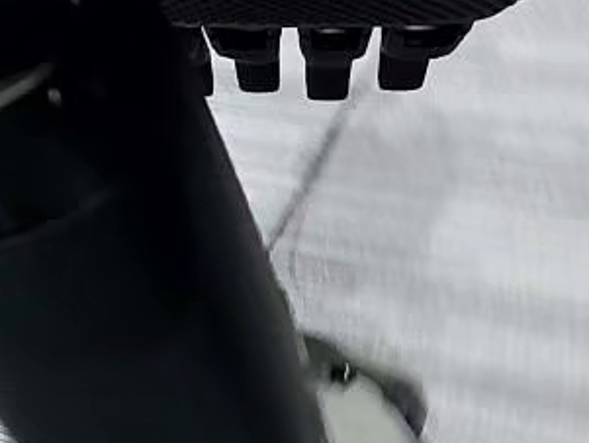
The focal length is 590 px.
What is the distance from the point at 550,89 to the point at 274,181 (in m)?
0.316

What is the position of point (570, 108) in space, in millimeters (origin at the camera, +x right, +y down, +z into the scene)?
(292, -120, 625)

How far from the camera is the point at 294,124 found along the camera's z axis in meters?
0.688

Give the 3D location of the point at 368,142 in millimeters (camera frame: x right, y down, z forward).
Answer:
(83, -90, 665)

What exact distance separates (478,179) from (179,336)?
611 millimetres

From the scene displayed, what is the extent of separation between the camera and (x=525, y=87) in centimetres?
63.8

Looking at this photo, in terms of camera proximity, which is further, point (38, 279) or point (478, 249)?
point (478, 249)

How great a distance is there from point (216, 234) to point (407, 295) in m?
0.584

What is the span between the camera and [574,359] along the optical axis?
1.935ft

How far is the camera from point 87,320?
57 mm

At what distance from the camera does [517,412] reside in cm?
59.2

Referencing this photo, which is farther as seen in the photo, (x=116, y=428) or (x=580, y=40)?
(x=580, y=40)

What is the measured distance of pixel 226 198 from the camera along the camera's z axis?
65 millimetres

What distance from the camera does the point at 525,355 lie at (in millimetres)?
598

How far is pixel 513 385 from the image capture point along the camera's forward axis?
597 millimetres

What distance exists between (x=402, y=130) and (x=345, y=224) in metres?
0.123

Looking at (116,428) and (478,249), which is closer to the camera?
(116,428)

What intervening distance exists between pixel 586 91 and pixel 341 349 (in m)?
0.377

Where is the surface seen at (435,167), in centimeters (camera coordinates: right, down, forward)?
(15.3, -5.9, 64.4)

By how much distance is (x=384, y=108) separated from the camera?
0.668 metres
